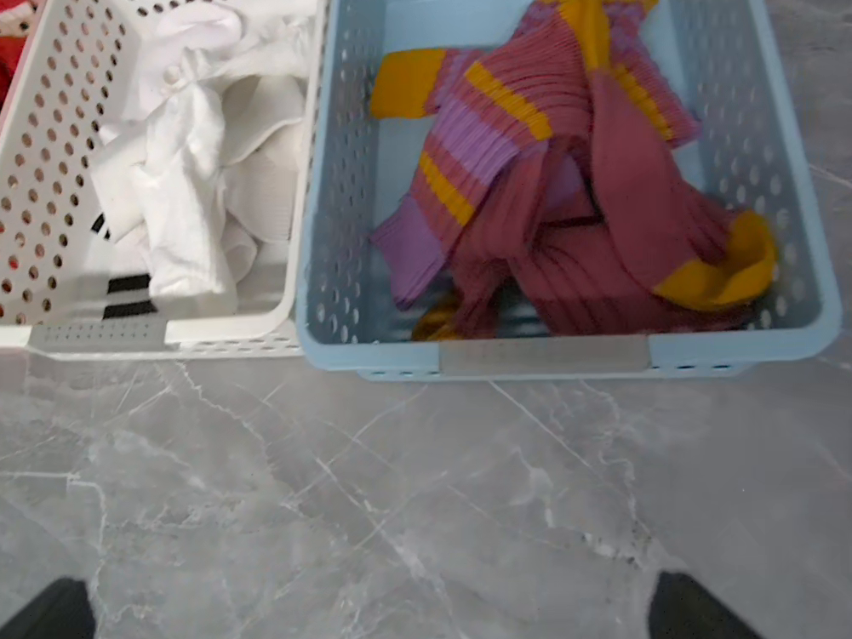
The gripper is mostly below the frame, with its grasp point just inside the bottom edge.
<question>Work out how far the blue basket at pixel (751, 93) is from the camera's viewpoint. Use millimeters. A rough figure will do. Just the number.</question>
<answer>267</answer>
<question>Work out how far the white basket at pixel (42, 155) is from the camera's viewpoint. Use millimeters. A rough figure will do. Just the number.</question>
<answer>389</answer>
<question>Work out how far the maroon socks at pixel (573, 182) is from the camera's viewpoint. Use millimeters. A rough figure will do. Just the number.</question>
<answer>318</answer>
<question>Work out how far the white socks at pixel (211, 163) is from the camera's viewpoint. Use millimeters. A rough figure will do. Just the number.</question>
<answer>321</answer>
